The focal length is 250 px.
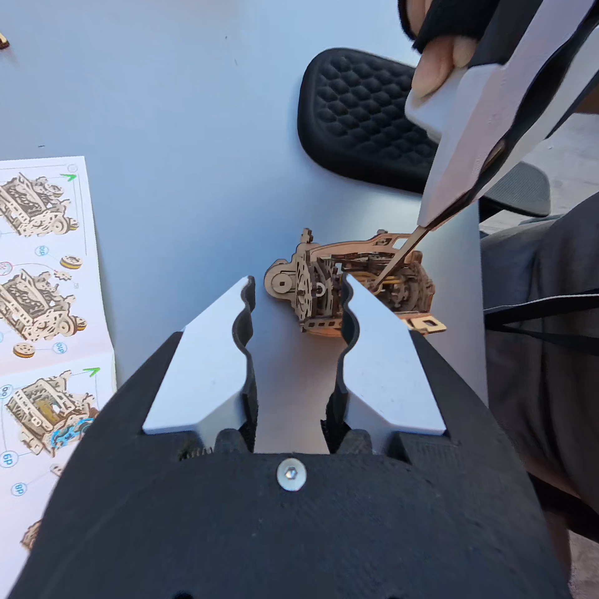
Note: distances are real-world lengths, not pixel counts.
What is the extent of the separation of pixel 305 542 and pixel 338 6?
0.42 meters

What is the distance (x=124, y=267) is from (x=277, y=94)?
208mm

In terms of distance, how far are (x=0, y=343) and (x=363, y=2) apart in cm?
45.6

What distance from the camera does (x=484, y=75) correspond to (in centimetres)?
9.6

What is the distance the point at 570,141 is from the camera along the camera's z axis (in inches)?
54.14

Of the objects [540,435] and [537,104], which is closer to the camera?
[537,104]

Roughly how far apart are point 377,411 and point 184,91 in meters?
0.29

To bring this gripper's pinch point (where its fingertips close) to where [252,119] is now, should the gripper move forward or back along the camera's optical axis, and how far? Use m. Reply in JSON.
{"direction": "forward", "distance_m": 0.075}

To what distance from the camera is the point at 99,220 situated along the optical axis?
190 mm

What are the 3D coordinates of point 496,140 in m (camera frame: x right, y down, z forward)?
(0.085, -0.068, 0.108)

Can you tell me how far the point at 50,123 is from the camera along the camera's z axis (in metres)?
0.19

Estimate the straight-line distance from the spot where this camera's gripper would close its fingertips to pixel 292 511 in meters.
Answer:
0.12

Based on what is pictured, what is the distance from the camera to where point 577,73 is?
108mm

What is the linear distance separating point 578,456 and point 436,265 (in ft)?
0.68

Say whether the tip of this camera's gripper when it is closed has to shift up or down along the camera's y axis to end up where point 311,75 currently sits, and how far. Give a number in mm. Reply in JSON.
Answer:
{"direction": "up", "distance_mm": 189}

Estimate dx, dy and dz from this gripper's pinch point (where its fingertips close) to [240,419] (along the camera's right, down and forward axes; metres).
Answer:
(-0.017, 0.049, -0.079)

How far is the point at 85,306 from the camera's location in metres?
0.18

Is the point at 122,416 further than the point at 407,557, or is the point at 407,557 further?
the point at 122,416

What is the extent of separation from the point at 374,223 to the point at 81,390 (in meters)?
0.26

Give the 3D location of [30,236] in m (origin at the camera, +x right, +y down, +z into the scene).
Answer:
(-0.190, -0.045, 0.178)

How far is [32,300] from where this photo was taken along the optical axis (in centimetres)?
17.0

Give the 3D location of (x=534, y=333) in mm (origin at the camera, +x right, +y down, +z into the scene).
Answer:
(213, 31, 228)

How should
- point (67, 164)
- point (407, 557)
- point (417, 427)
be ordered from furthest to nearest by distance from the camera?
point (67, 164) > point (417, 427) > point (407, 557)

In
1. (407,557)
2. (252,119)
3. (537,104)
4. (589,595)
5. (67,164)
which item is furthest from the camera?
(589,595)

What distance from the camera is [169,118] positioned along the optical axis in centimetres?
21.3

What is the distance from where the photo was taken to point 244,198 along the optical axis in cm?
21.6

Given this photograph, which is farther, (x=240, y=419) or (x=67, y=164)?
(x=67, y=164)
